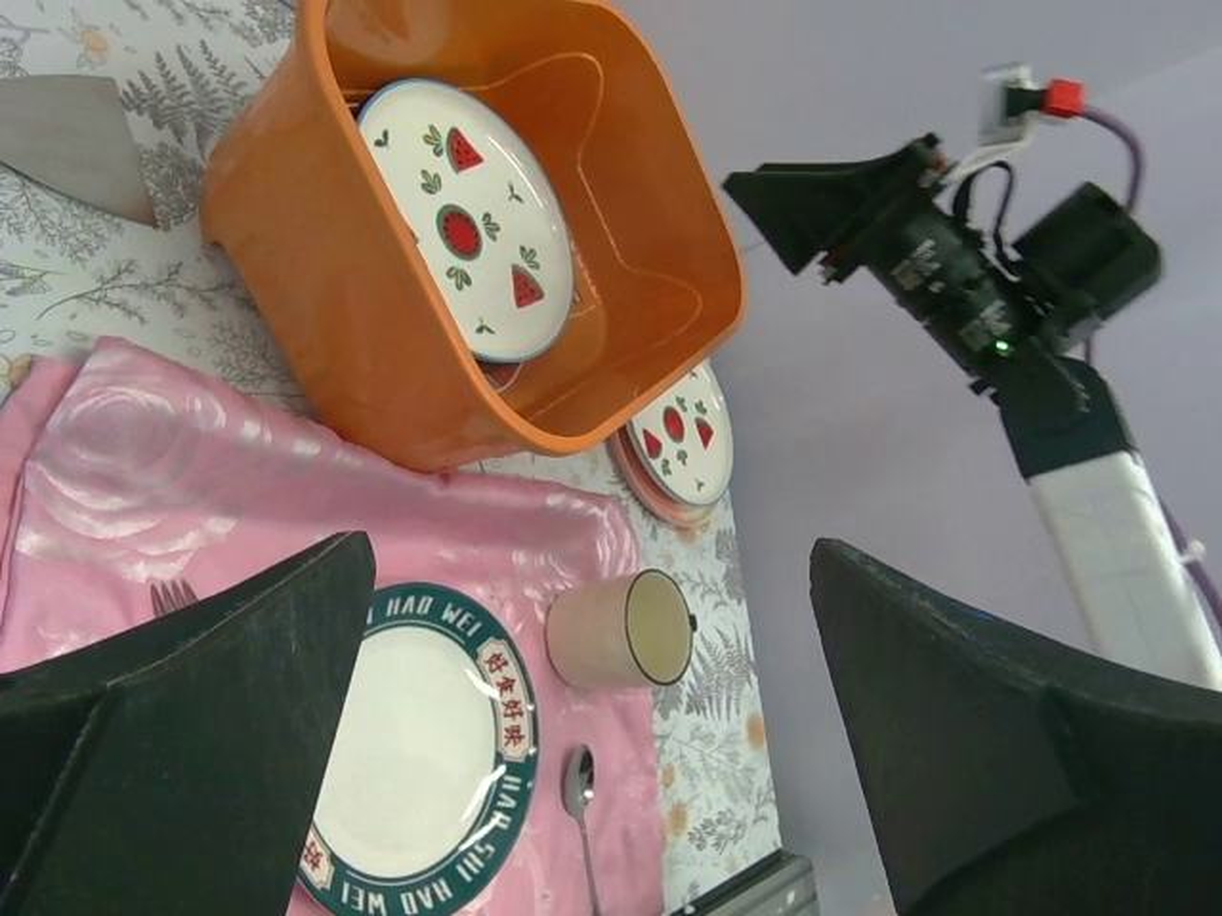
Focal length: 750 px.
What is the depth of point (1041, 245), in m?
0.43
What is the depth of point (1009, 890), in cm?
7.9
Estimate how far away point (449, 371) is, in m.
0.37
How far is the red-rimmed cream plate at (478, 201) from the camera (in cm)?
51.6
